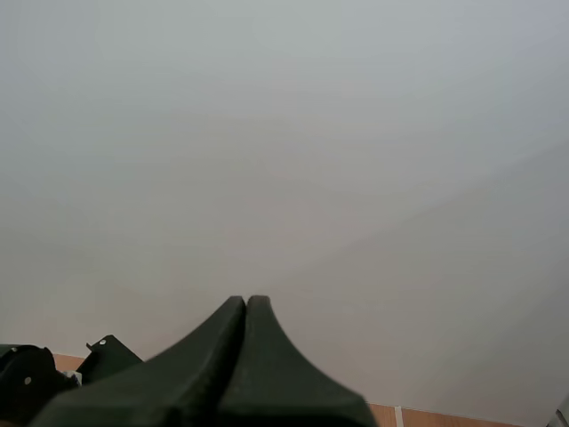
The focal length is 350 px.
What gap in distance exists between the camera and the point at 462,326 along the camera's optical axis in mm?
525

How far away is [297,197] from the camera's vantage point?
45.7 centimetres

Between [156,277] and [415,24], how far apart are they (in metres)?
0.51

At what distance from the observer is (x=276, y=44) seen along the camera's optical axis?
37.2 cm

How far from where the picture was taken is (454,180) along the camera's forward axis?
0.42m

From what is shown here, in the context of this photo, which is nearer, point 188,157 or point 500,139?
point 500,139

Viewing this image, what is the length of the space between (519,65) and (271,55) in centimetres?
25.8

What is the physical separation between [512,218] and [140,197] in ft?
1.63

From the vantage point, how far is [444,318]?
0.52 m

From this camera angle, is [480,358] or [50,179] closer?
[50,179]

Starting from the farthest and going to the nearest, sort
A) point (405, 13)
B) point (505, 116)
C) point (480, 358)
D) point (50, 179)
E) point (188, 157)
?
point (480, 358) > point (50, 179) > point (188, 157) > point (505, 116) > point (405, 13)

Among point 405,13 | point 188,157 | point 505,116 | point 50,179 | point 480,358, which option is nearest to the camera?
point 405,13

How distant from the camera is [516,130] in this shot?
37.9cm

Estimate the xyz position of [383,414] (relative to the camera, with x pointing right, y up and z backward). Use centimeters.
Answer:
(17.6, -35.8, -62.0)

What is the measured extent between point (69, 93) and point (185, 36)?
0.17 meters

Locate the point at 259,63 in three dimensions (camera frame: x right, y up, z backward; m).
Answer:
(-0.031, 0.171, -0.383)

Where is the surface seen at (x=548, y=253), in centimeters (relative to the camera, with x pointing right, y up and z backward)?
(34.2, -4.7, -44.5)

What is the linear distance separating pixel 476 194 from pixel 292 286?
28.6 centimetres

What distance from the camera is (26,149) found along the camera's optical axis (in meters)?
0.48

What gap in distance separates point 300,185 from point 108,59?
10.79 inches

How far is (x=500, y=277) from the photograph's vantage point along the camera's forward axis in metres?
0.47

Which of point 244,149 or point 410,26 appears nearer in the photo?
point 410,26

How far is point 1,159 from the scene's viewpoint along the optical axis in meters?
0.50
